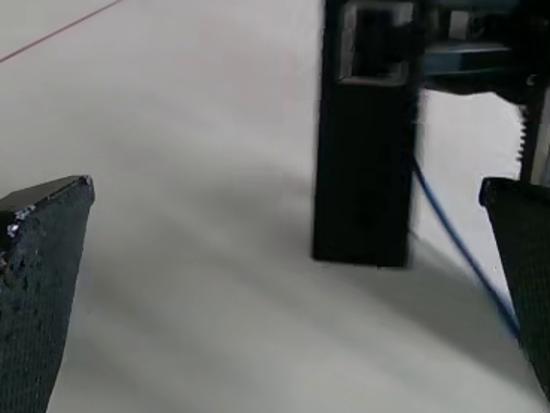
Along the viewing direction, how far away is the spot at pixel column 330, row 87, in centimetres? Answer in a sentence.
The spot at pixel column 330, row 87 lies at roughly 10.7 centimetres from the camera.
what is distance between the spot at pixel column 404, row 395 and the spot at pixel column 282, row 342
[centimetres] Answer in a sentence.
The distance from the spot at pixel column 404, row 395 to the spot at pixel column 282, row 342 is 5.9 centimetres.
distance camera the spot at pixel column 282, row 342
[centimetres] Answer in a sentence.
The camera is separated from the spot at pixel column 282, row 342 by 24.2 centimetres.
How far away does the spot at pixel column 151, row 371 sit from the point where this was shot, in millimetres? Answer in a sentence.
Along the camera's viewing axis, the spot at pixel column 151, row 371 is 200 millimetres out.
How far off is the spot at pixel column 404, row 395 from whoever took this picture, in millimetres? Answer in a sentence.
In camera coordinates, the spot at pixel column 404, row 395 has a depth of 259 millimetres.
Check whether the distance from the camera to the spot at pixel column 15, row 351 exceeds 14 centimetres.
no
